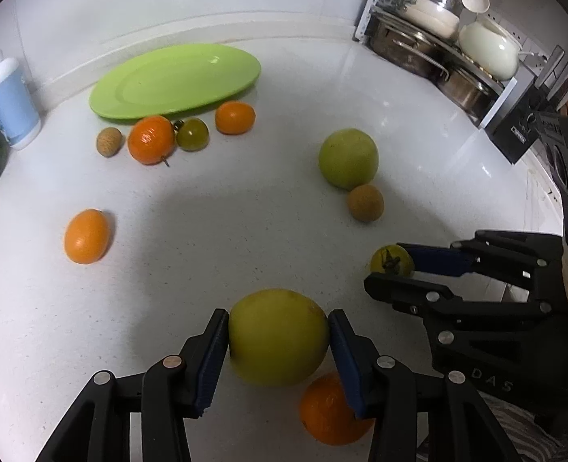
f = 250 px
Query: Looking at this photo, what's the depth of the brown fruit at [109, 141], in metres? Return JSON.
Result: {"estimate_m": 0.173}
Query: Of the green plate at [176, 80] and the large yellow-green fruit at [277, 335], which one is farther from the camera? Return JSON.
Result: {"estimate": "green plate"}
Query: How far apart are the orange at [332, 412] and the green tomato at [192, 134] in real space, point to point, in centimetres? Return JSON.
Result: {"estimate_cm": 21.4}
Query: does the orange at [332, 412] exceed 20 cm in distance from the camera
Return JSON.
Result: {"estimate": false}
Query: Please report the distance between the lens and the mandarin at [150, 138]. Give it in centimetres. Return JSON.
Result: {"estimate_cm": 16.3}
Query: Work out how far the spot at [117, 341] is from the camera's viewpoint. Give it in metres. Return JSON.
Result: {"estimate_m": 0.117}
